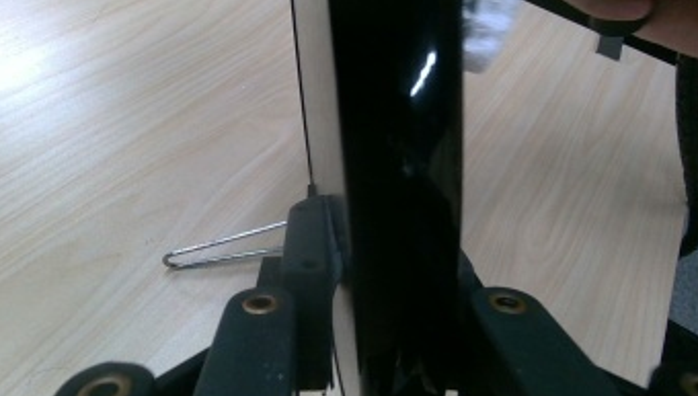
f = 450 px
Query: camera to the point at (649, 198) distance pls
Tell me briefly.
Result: Measured from the camera, the point at (649, 198) is 11.9 inches away.
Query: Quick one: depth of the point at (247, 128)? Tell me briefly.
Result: From where the picture was taken, the point at (247, 128) is about 10.7 inches away.
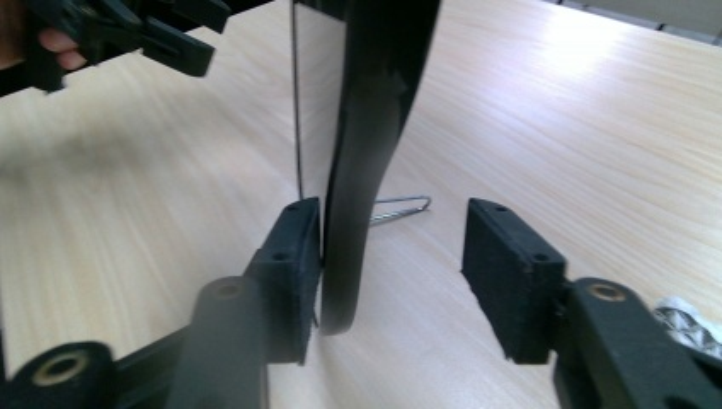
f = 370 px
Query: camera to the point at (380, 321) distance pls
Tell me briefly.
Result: Measured from the camera, the point at (380, 321) is 7.9 inches away.
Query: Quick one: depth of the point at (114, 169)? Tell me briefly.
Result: From where the picture was taken, the point at (114, 169) is about 12.0 inches away.
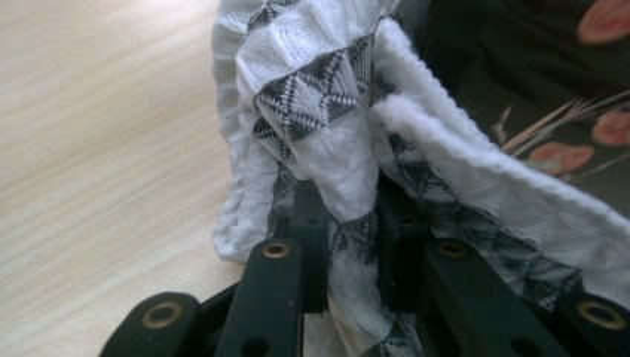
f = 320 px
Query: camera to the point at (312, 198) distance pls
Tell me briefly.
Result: Measured from the camera, the point at (312, 198) is 3.3 inches away.
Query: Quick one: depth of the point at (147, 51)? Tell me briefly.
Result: From where the picture was taken, the point at (147, 51) is about 6.8 inches away.
